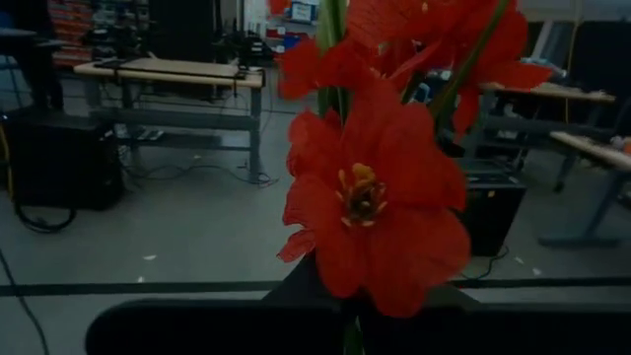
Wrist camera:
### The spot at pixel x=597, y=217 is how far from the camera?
Around 2.33 m.

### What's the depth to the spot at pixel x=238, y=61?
Around 2.70 m.

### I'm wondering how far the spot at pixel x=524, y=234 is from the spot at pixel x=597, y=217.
About 0.51 m, straight-line.

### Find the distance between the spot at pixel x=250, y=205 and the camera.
It's 2.39 m away.

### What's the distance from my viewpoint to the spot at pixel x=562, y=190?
The depth is 3.27 m.

